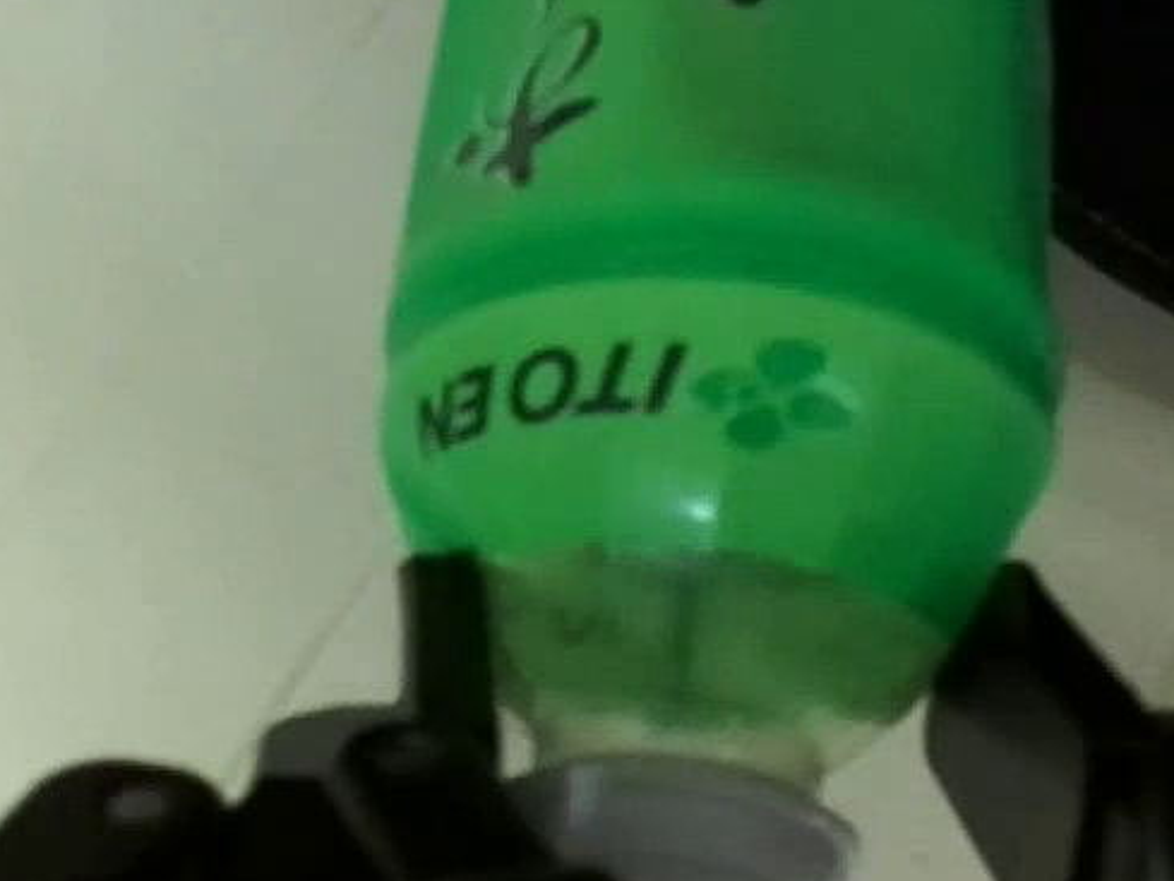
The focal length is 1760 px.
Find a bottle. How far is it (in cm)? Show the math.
Position in the image: (719, 342)
Edge pixels: (390, 326), (1052, 326)
Size in pixels = 1052 - 390 = 662 px
Real size ≈ 6.0 cm
Distance = focal length × real size / size in pixels = 1760 × 6.0 / 662 = 16.0 cm
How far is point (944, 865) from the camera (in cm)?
39.6
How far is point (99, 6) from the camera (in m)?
0.475
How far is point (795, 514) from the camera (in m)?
0.150
